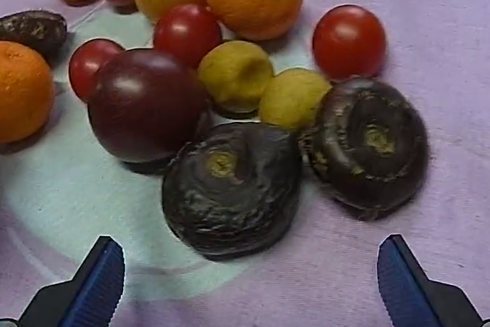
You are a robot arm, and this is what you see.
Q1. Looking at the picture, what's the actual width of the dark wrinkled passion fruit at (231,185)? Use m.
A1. 0.042

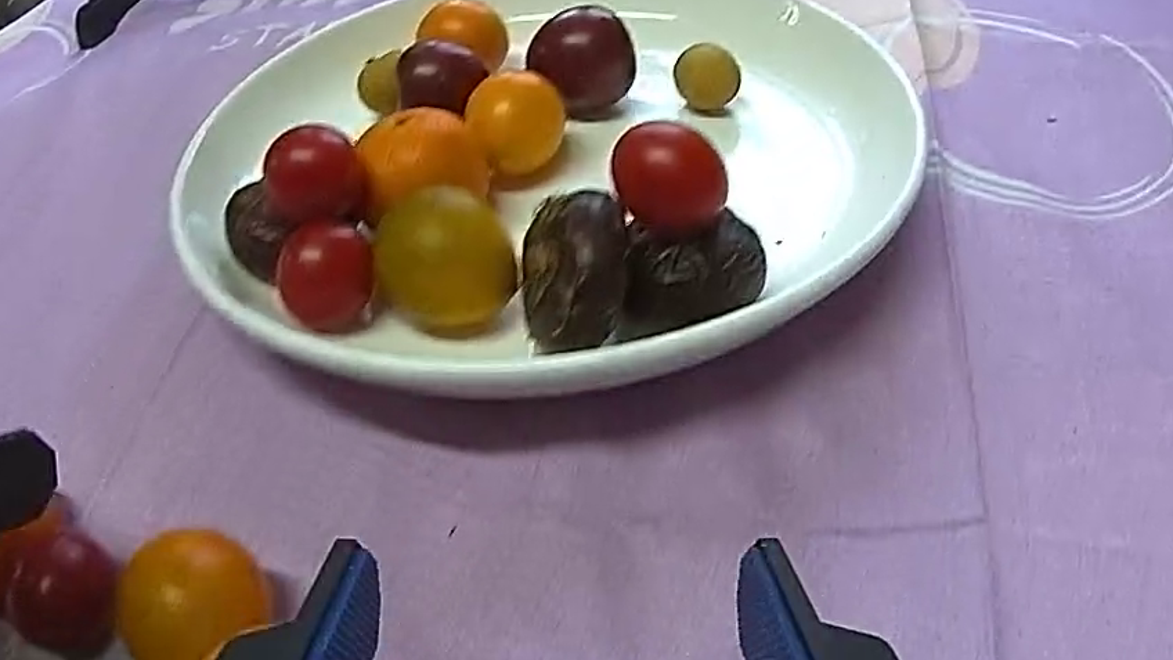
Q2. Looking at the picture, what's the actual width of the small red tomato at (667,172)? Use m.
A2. 0.029

